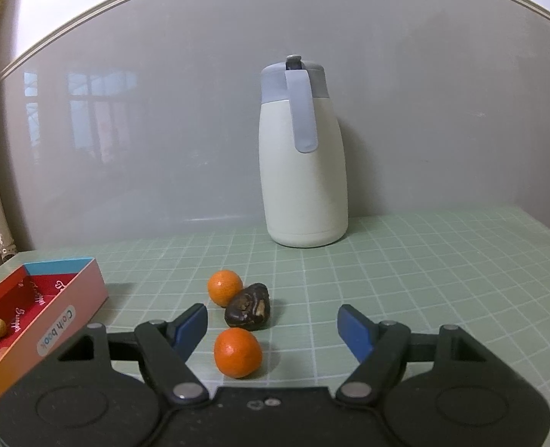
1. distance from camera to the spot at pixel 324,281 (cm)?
Depth: 32.4 cm.
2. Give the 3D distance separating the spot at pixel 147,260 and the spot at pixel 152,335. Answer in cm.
roughly 39.4 cm
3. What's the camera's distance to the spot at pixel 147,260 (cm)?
Roughly 43.5 cm from the viewpoint.
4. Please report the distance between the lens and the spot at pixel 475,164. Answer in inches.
That's 18.5 in.
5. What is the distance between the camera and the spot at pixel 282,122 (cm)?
Approximately 35.8 cm.
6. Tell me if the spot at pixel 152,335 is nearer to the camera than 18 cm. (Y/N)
Y
